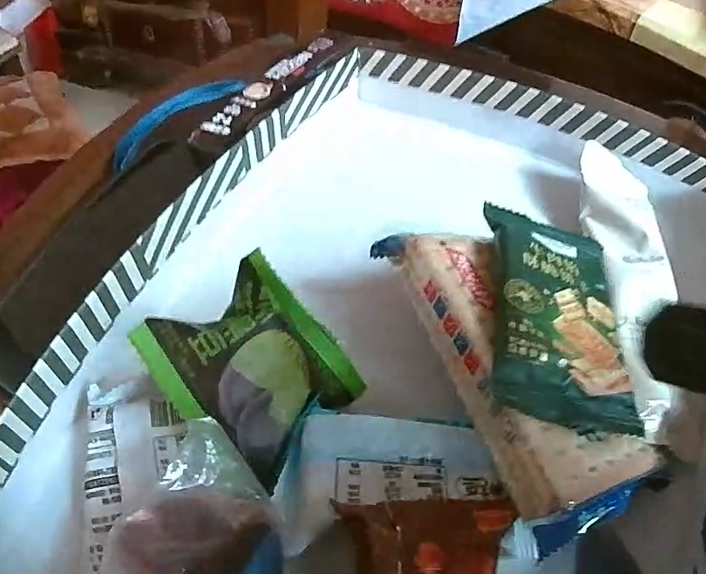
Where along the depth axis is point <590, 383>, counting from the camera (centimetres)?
I'd say 14.8 cm.

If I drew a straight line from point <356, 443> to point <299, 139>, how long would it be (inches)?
I get 6.9 in.

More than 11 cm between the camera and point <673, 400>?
yes

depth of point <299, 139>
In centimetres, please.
Depth: 26.9 cm.

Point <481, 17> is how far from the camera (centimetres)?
About 50.4 cm.

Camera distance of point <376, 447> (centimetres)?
It's roughly 14.4 cm from the lens.

